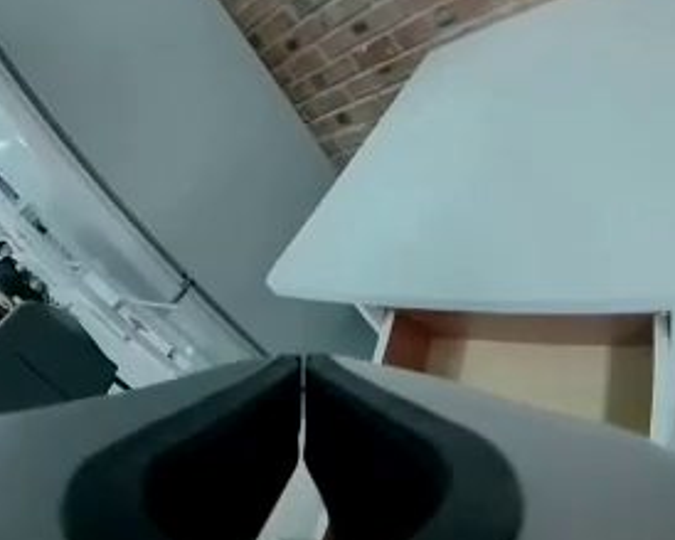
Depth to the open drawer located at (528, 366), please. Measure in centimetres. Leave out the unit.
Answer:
44
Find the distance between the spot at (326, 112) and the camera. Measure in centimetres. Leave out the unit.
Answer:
101
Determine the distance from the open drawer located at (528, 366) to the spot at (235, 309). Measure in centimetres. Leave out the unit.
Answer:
57
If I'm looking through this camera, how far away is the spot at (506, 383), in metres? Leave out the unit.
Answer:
0.44
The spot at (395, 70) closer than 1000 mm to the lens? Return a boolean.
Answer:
True
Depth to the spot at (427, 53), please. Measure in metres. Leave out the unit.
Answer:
0.76
